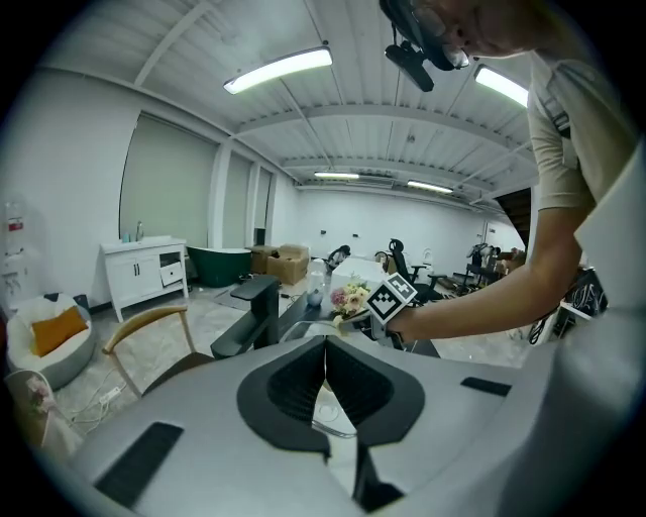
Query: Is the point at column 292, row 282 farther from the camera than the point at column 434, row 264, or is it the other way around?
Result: The point at column 434, row 264.
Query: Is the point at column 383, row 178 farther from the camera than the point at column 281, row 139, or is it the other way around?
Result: The point at column 383, row 178.
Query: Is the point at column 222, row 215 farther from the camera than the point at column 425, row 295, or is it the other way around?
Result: The point at column 222, row 215.
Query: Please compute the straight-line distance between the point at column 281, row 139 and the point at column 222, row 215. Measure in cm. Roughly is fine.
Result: Around 196 centimeters.
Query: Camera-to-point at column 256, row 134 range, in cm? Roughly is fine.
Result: Around 243 centimeters.
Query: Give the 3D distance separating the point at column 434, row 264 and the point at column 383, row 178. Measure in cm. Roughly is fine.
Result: Around 307 centimeters.
